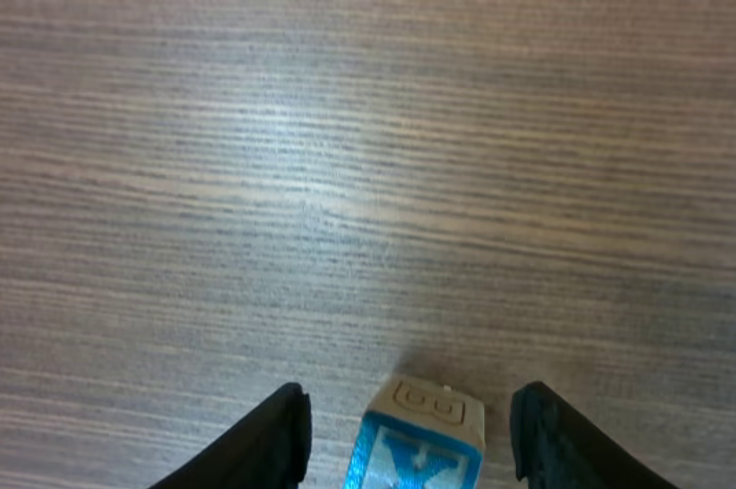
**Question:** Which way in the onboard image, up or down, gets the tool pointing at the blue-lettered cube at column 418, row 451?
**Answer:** Down

